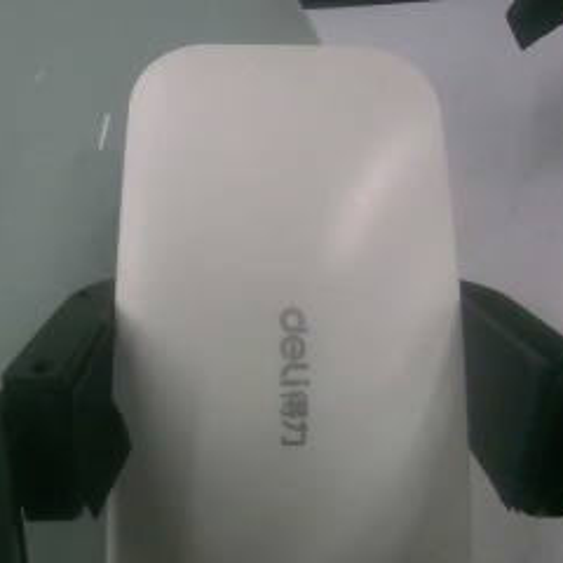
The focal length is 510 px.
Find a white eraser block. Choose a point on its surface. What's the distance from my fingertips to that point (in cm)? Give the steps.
Where the fingertips would meet: at (275, 315), depth ≈ 11.4 cm
White eraser block: at (289, 360), depth ≈ 8.5 cm
Ahead = object depth − fingertip depth = 8.5 − 11.4 = -2.9 cm
Right of the fingertips ≈ 0.0 cm
Down from the fingertips ≈ 0.6 cm
Straight-line distance = √(ahead² + right² + down²) = √((-2.9)² + 0.0² + 0.6²) = 3.0 cm
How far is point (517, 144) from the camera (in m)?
0.302
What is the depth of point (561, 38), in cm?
35.1
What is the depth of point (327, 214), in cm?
8.9
